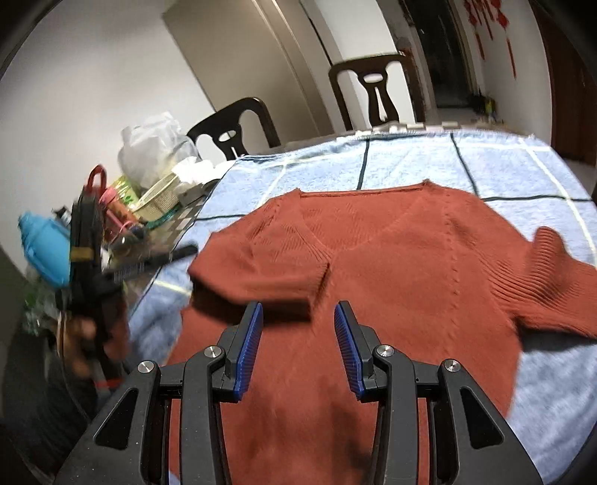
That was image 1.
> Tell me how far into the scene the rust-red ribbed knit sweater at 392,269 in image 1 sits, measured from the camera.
20.6 cm.
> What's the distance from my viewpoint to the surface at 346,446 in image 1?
11.4 cm.
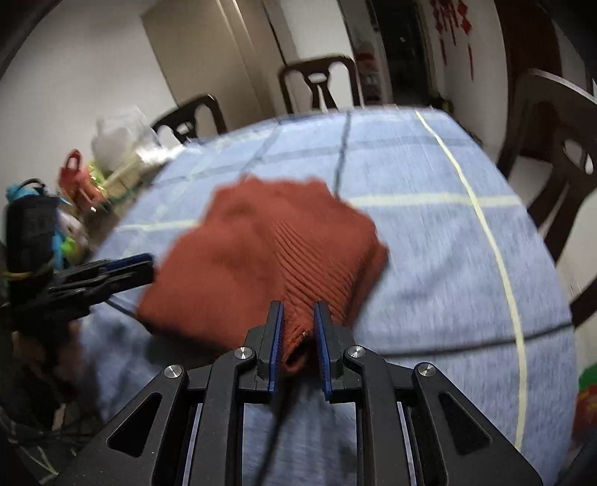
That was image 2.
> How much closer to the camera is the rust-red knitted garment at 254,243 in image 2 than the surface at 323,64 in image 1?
77.3 cm.
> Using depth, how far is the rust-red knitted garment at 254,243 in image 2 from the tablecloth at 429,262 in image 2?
14.5 cm.
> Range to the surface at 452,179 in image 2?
23.3 cm.
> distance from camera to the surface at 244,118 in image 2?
117.0 cm.
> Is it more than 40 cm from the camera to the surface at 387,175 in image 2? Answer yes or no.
No.
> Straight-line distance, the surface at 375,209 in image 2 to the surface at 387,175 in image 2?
7.3 cm.
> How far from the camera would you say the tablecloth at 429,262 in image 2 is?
17.1 cm.
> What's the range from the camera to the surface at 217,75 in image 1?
97.5 cm.
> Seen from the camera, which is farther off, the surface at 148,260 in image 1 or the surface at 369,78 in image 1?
The surface at 369,78 in image 1.
